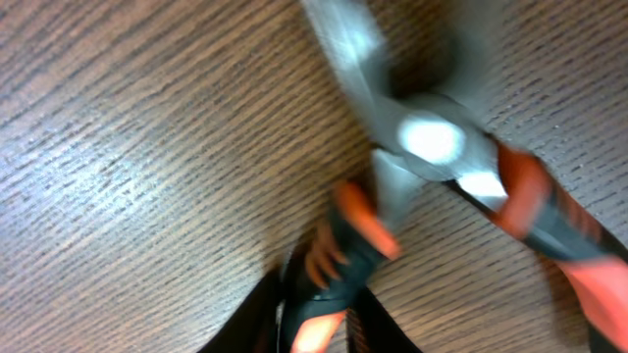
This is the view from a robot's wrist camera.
Give the depth of pixel column 466, row 112 relative to the camera.
a. 0.032m b. 0.071m
b.

Estimate the camera's range to pixel column 366, row 236.
a. 0.110m b. 0.161m c. 0.076m d. 0.234m
c.

pixel column 497, row 299 further from lens than pixel column 605, row 287
a. Yes b. No
a.

So how far away from us is pixel column 304, row 137 in this picture?
a. 0.078m b. 0.123m c. 0.050m
a.

